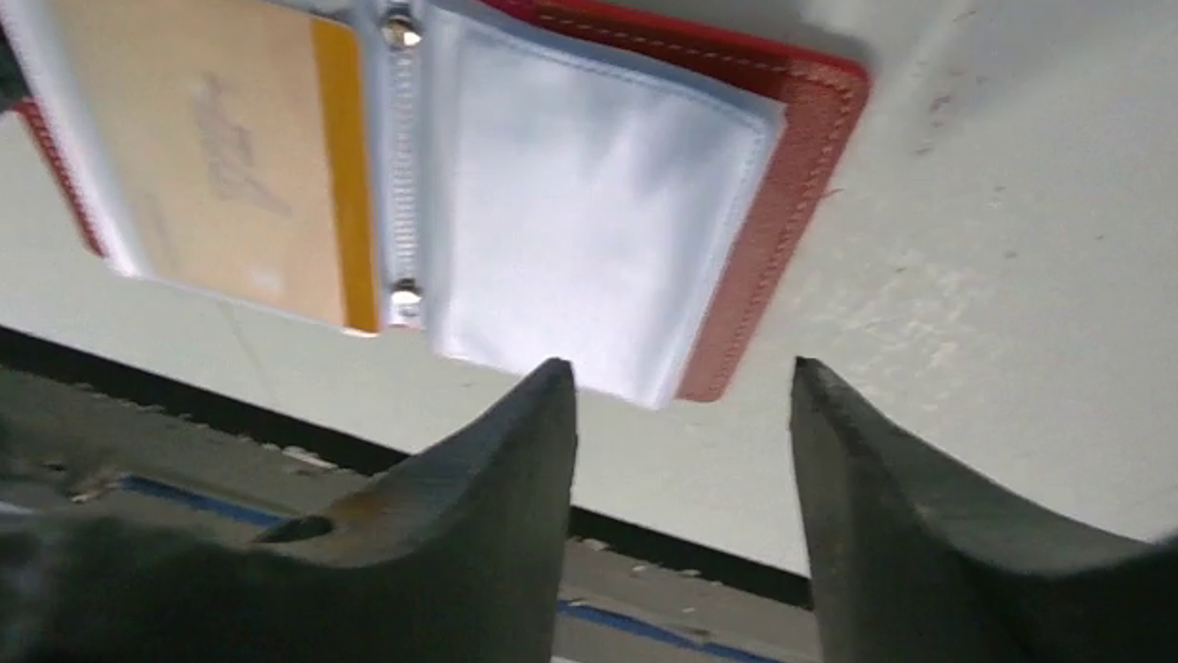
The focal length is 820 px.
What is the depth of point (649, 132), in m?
0.151
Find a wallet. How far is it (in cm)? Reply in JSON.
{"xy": [378, 140], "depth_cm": 15.6}
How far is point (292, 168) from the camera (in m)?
0.162
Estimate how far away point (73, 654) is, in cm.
3.3
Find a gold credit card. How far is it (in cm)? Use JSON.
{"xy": [222, 77], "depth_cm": 14.8}
